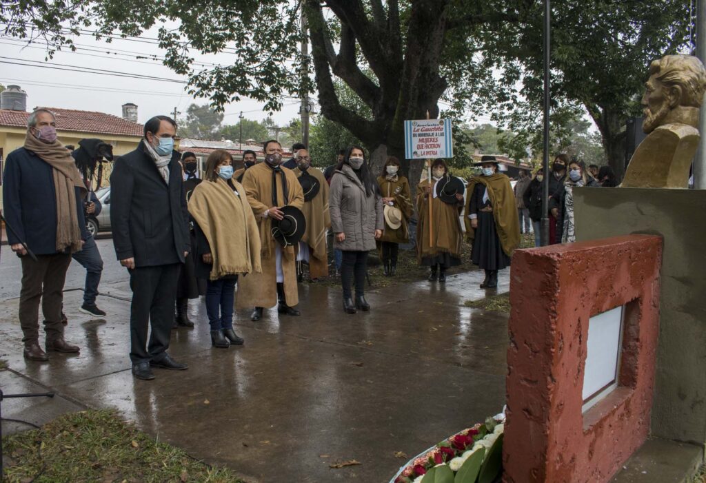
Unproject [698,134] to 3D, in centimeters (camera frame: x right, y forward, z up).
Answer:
(191, 364, 59)

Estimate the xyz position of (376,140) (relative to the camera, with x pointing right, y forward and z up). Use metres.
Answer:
(0.46, 12.70, 1.94)

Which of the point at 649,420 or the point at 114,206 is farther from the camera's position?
the point at 114,206

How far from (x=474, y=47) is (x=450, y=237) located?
317 inches

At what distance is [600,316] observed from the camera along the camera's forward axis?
2984 mm

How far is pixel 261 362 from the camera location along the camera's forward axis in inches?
216

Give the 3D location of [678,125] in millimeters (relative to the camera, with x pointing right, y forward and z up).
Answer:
(1786, 3607, 639)

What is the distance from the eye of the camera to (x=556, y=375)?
96.7 inches

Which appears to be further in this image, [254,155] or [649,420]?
[254,155]

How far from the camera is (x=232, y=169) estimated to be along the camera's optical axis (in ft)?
19.9

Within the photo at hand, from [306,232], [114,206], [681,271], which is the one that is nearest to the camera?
[681,271]

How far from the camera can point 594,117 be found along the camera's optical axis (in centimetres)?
1780

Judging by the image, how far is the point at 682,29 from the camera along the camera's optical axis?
1055 centimetres

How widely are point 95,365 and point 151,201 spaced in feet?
4.76

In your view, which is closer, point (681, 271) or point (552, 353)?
point (552, 353)

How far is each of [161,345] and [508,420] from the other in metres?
3.40

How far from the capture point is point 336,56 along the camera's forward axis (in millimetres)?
13508

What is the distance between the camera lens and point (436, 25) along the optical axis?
1170cm

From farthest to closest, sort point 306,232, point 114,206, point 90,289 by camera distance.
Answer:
point 306,232 > point 90,289 > point 114,206

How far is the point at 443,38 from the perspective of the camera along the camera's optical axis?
12.1 m

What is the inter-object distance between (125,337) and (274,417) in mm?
2688

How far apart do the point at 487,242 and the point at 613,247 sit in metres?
6.66

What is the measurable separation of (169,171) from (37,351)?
186 cm
